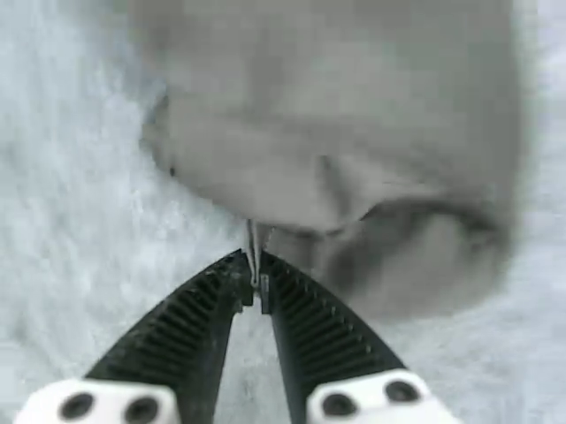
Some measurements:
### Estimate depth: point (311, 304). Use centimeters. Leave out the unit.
10.7

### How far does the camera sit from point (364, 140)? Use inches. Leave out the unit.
5.5

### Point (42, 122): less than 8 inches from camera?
yes

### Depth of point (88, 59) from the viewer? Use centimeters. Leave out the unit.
12.6

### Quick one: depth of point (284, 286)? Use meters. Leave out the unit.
0.116

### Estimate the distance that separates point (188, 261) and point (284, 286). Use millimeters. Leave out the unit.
52

